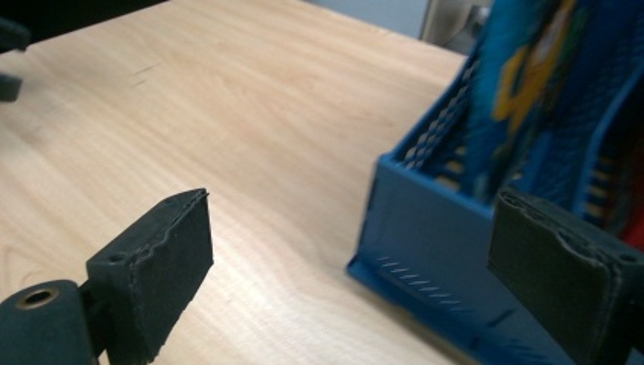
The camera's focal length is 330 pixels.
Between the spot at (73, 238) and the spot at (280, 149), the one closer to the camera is the spot at (73, 238).
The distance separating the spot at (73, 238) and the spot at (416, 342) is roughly 24 centimeters.
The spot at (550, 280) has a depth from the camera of 7 centimeters.
